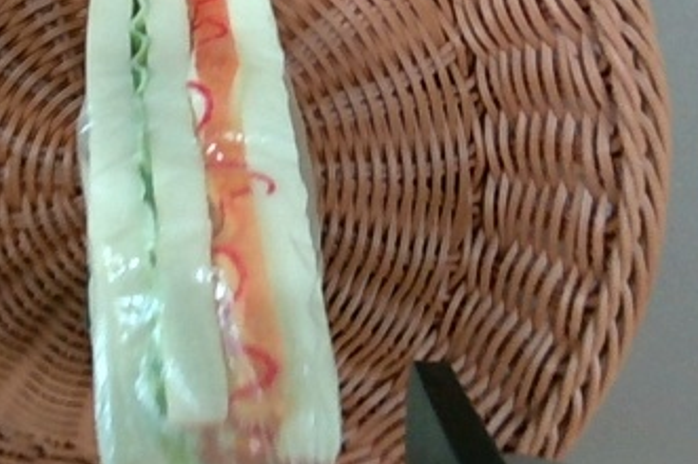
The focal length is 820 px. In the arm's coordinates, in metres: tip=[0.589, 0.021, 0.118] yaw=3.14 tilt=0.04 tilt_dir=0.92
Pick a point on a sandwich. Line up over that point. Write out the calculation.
Sandwich: pixel (209, 230)
Where the gripper would land: (176, 352)
Gap right in the image ≈ 0.007 m
Gap up in the image ≈ 0.023 m
Image right, in the arm's axes = (cos(yaw), sin(yaw)) = (cos(3.14), sin(3.14)) = (-1.000, 0.002)
Image up, in the arm's axes = (-sin(yaw), cos(yaw)) = (-0.002, -1.000)
Move = gap right × image right + gap up × image up = 0.007 × (-1.000, 0.002) + 0.023 × (-0.002, -1.000) = (-0.007, -0.023) m
Goal = tip + move = (0.589, 0.021) + (-0.007, -0.023) = (0.582, -0.002) m
Distance to move = √((-0.007)² + (-0.023)²) = 0.024 m
Lined up already (within 0.02 m)? 0.024 ≥ 0.02, so no
